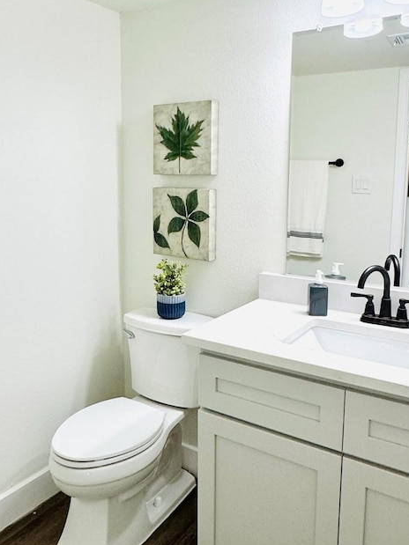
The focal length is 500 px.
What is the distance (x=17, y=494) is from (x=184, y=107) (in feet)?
5.83

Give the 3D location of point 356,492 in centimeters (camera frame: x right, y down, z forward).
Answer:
(40, 59, 140)

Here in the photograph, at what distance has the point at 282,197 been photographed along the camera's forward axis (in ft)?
6.71

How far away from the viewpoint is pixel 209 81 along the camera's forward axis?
6.95 feet

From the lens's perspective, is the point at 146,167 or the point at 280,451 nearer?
the point at 280,451

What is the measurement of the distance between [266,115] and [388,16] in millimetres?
546

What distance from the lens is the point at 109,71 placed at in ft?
7.58

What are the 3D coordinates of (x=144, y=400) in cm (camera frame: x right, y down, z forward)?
(-27, 56, 224)

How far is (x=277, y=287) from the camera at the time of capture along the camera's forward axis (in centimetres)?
207

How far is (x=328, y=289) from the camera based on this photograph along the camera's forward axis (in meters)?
1.91

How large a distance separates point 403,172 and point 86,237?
136cm

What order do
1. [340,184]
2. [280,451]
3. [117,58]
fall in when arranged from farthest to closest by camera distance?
[117,58]
[340,184]
[280,451]

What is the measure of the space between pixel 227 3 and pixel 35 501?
7.40 ft

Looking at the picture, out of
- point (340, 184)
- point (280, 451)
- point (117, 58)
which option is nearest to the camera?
point (280, 451)

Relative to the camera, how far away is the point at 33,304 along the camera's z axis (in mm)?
2078

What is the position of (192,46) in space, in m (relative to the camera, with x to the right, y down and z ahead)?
(-0.05, -0.99, 2.14)

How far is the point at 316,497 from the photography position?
1481 mm

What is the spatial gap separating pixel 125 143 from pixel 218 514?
165cm

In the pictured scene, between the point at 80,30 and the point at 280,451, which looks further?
the point at 80,30

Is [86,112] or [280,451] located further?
[86,112]

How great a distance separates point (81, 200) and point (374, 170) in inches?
48.9

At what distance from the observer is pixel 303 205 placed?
6.57ft

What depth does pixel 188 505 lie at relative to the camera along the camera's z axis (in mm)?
2248
